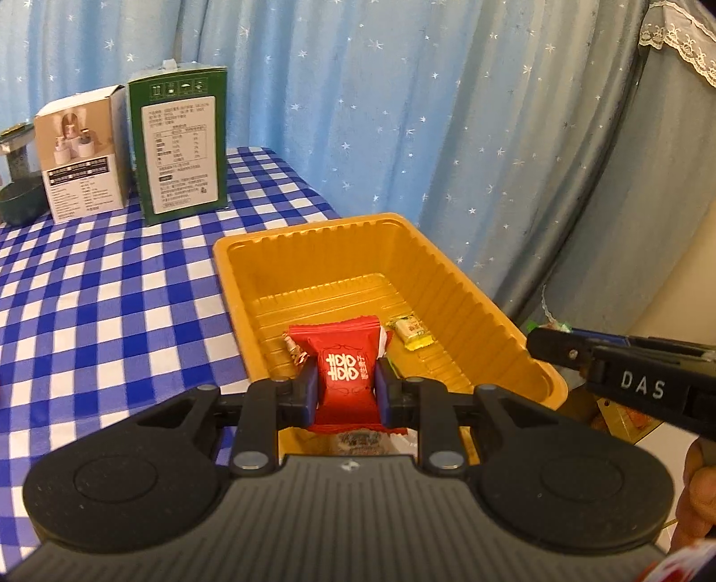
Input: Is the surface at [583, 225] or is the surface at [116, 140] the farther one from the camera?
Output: The surface at [583, 225].
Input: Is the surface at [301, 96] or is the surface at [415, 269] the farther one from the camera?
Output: The surface at [301, 96].
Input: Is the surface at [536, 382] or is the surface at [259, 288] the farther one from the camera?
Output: The surface at [259, 288].
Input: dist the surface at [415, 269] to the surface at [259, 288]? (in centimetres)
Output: 16.2 centimeters.
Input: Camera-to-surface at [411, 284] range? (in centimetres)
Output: 35.4 centimeters.
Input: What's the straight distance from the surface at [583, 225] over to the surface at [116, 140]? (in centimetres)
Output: 121.2 centimeters.
